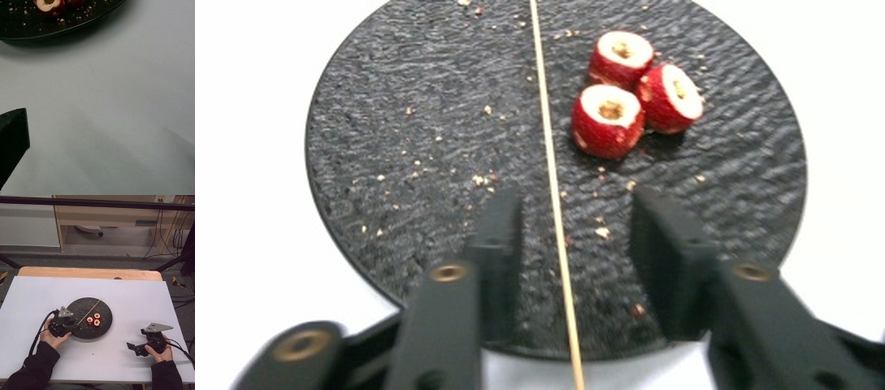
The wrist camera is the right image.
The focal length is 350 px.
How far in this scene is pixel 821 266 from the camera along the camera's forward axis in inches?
5.89

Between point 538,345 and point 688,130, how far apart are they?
118 mm

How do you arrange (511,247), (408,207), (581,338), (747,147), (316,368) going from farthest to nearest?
(747,147), (408,207), (581,338), (511,247), (316,368)

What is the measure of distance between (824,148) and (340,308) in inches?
9.26

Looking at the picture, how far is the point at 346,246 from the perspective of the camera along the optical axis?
0.115 metres

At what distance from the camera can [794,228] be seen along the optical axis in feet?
0.430

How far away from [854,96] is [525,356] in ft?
0.763

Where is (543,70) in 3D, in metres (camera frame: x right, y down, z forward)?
(0.002, -0.063, 0.179)

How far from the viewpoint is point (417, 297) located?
6.3 cm

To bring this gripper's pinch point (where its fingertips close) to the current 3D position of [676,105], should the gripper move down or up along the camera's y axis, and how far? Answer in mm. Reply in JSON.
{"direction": "up", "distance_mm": 45}

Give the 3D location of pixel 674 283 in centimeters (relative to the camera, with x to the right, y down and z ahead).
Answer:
(2.9, 1.9, 7.6)

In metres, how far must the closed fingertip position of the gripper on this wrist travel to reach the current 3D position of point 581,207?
0.031

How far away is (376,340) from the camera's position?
0.213ft

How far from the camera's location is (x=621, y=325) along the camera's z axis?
11.2 cm

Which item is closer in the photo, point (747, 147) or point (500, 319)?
point (500, 319)

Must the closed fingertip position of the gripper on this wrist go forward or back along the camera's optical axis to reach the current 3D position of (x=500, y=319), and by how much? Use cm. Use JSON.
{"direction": "back", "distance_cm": 3.6}

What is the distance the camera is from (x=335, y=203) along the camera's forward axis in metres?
0.123

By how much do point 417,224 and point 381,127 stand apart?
1.92 inches

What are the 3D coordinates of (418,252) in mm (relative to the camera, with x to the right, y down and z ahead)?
(-42, 20, 121)

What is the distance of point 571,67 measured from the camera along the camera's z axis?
18.2 cm

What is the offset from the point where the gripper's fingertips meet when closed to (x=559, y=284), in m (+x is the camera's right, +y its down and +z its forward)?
(-0.003, 0.024, 0.008)

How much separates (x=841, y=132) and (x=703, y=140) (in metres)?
0.090

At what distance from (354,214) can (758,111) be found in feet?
0.581

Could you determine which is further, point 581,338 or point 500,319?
point 581,338

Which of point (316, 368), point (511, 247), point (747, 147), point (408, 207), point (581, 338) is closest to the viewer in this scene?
point (316, 368)

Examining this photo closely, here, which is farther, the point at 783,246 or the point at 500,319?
the point at 783,246

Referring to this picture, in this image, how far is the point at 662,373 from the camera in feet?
0.413
